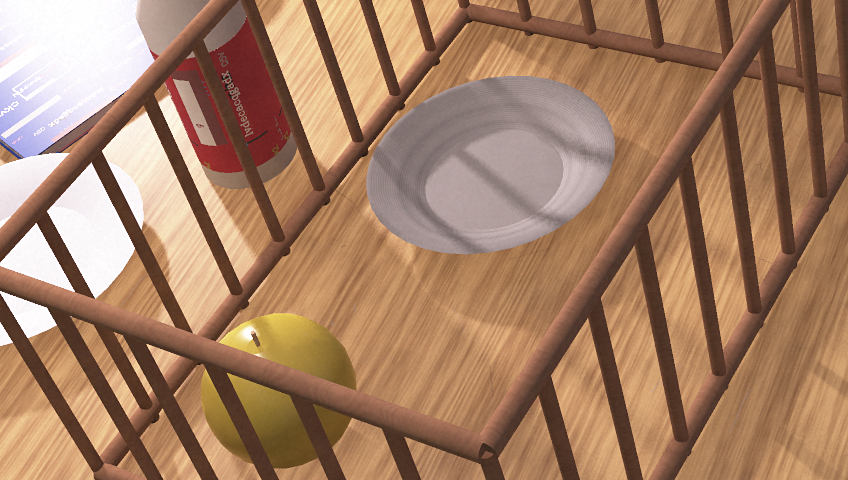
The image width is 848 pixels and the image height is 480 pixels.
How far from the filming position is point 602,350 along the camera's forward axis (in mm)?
755

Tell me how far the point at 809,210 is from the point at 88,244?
45.4cm

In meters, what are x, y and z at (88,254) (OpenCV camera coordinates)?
(-0.214, 0.009, 1.083)

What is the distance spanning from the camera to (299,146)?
103.4cm

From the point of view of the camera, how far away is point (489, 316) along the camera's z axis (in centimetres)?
97.4

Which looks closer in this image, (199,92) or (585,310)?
(585,310)

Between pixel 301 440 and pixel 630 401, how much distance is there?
177 millimetres

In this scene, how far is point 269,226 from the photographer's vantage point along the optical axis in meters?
1.028

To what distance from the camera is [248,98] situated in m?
1.054

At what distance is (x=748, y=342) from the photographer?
0.905 m

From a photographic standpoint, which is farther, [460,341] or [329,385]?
[460,341]

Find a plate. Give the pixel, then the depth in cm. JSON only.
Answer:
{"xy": [490, 164], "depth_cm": 105.5}

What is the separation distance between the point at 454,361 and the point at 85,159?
23.6 centimetres

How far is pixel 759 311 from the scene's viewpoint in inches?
35.95

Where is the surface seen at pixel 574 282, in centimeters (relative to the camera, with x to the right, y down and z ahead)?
(8.7, 2.4, 97.7)

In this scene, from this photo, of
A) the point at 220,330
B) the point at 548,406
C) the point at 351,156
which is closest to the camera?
the point at 548,406

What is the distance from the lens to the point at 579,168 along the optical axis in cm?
102.6

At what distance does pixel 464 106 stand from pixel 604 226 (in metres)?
0.139
